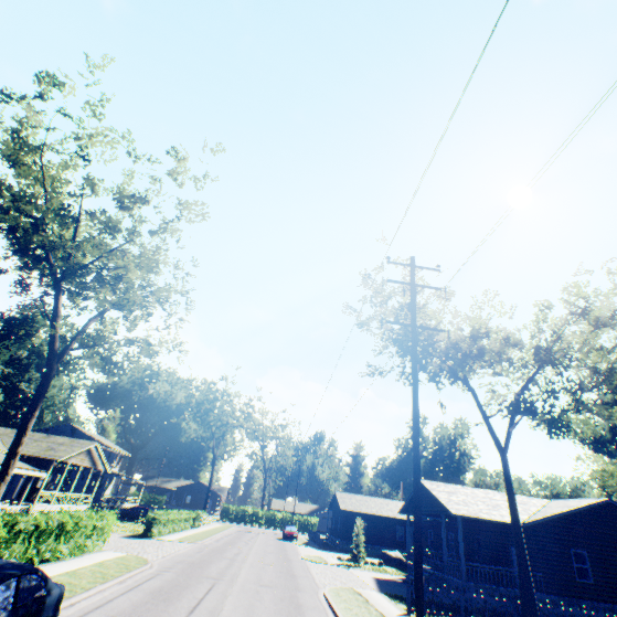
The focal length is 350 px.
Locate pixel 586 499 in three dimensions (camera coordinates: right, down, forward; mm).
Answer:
(19431, 13252, 24807)

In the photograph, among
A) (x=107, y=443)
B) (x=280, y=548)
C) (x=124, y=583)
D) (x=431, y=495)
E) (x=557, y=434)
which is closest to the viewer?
(x=124, y=583)

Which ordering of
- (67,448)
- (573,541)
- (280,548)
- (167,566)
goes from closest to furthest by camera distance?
(167,566) < (573,541) < (67,448) < (280,548)

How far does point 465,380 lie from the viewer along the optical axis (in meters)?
22.2

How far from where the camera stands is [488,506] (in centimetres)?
2461

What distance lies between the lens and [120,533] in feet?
96.7

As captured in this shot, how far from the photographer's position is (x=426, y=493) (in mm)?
28024

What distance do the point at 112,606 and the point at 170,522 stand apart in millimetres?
24860

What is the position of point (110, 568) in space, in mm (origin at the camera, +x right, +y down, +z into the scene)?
(-8677, 11431, 16111)

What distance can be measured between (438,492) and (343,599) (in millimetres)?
11732

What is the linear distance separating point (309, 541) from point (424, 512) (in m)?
30.3

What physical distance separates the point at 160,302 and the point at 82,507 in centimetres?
2454

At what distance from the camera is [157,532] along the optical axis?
29520 mm

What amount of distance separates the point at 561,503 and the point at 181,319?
31.9 metres

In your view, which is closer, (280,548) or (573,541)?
(573,541)

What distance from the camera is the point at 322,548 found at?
144 feet

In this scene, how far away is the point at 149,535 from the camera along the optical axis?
29218mm

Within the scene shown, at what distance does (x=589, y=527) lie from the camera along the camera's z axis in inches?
910

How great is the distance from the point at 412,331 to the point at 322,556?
31.4m

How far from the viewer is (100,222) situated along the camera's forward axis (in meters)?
20.0

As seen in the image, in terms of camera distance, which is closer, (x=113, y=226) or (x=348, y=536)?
(x=113, y=226)

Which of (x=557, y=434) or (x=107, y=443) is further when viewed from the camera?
(x=107, y=443)

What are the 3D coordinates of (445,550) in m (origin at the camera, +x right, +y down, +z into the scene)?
(9.16, 16.05, 23.99)
